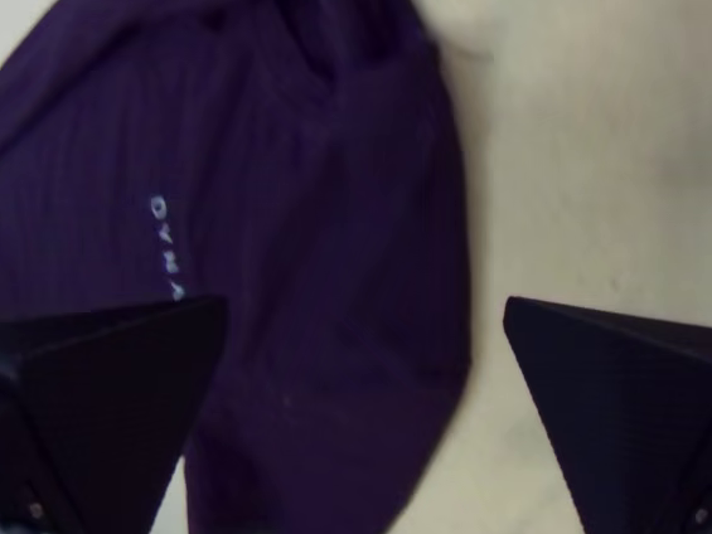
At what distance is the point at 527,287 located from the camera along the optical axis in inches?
6.78

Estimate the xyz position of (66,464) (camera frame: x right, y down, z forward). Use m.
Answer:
(-0.044, 0.032, 0.050)

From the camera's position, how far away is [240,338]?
0.225 m

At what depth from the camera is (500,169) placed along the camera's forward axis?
0.167 m

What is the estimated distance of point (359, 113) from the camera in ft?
0.573

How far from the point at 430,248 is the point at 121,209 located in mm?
203

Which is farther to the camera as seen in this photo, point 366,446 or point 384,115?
point 366,446

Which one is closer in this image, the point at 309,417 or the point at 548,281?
the point at 548,281

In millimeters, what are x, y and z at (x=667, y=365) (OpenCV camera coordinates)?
(44, 16, 50)

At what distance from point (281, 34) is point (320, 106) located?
4.5cm

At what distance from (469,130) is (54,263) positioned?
1.120 feet

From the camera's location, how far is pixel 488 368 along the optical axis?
18.5cm

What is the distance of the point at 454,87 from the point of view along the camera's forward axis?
0.549ft

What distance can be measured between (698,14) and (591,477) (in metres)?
0.184

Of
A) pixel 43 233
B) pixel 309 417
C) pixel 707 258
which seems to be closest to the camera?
pixel 707 258

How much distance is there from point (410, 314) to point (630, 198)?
107 mm

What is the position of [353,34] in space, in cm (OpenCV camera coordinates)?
(-0.2, -9.8, 16.5)

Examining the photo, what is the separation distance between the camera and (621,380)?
0.200 feet

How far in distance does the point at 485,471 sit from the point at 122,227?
260 millimetres

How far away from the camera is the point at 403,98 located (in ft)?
0.551

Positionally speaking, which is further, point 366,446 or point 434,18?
point 366,446

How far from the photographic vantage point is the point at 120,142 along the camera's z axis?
0.245 m

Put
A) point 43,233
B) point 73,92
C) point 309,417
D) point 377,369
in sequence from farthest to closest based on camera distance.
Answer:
point 43,233 > point 73,92 > point 309,417 > point 377,369
